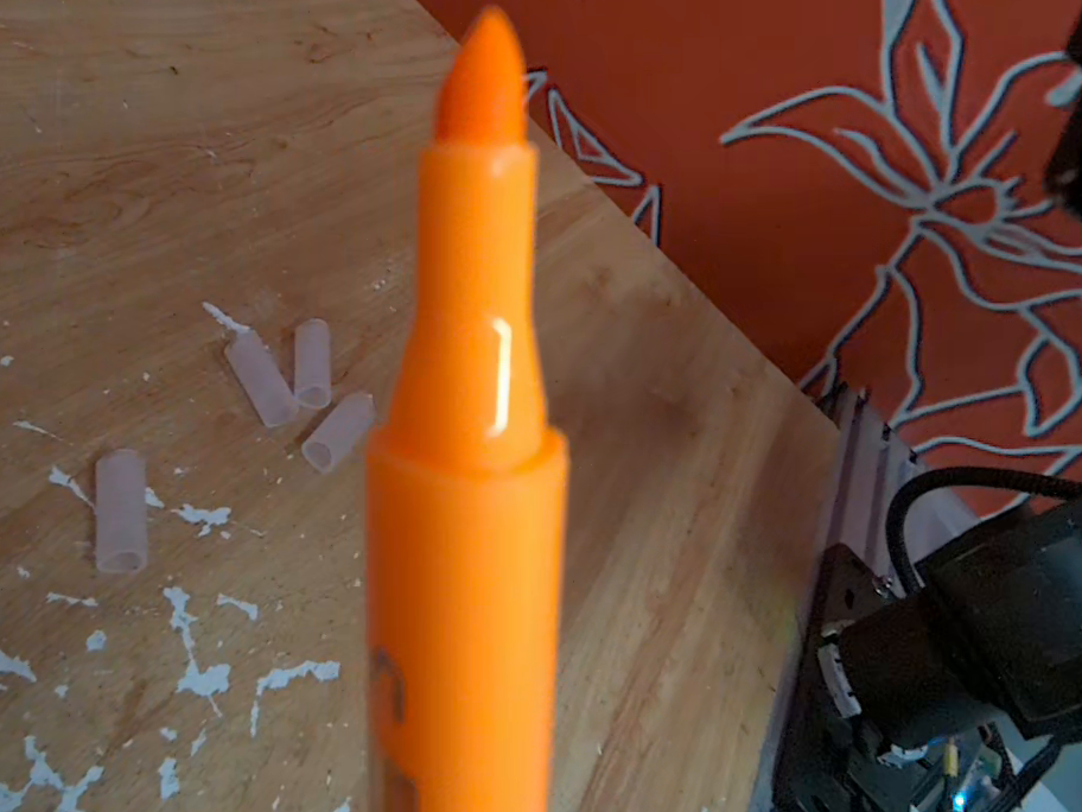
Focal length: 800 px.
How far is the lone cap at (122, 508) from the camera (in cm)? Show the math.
Actual span ≈ 4.0 cm
Opposite edges: (122, 449), (122, 575)
Apparent span = 575 − 449 = 126 px
Distance = focal length × actual span ÷ apparent span = 800 × 4.0 ÷ 126 = 25.4 cm
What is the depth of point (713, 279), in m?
0.686
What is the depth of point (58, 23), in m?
0.390
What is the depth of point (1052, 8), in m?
0.515
